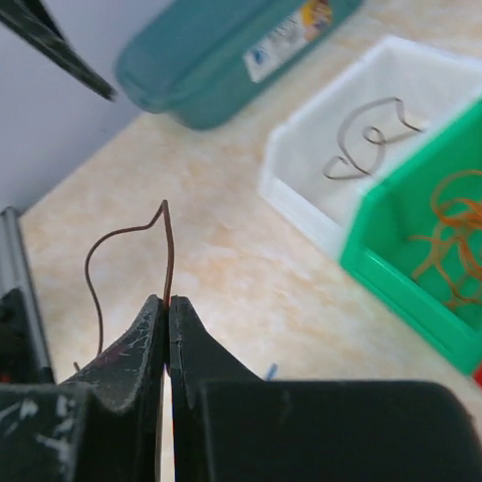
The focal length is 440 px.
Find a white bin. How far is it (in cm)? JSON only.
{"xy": [438, 80], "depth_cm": 36.3}
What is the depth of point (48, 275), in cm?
59.6
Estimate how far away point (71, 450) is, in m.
0.031
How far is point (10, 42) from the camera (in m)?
0.615
